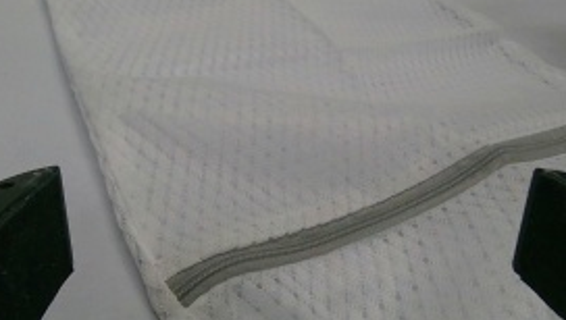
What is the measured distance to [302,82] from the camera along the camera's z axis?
0.829 ft

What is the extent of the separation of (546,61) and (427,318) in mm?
250

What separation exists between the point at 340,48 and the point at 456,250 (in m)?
0.146

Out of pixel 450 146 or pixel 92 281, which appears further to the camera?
pixel 450 146

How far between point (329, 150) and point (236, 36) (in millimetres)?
101

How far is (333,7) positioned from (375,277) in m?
0.213

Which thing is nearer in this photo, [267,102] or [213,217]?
[213,217]

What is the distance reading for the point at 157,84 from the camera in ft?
0.744

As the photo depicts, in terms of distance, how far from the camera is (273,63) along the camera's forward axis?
0.260 meters

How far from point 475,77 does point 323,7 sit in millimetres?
111

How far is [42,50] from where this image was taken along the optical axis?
0.225m

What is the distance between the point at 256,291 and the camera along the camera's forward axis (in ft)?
0.523

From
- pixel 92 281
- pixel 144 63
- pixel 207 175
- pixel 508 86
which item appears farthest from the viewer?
pixel 508 86

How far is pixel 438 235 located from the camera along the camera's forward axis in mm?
197

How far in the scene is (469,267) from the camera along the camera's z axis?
0.619ft

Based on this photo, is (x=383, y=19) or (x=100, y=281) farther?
(x=383, y=19)

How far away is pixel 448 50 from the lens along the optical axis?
1.030ft

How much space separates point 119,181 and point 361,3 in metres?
0.236

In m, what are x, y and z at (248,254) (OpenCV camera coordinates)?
(-0.013, 0.036, 0.169)

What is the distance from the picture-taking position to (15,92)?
20.1 centimetres

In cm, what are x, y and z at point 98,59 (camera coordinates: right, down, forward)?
(-9.6, -5.3, 23.0)

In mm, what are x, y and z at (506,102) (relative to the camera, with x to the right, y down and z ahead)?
(133, -34, 283)

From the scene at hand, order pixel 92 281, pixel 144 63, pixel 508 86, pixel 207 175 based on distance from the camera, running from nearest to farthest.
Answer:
1. pixel 92 281
2. pixel 207 175
3. pixel 144 63
4. pixel 508 86
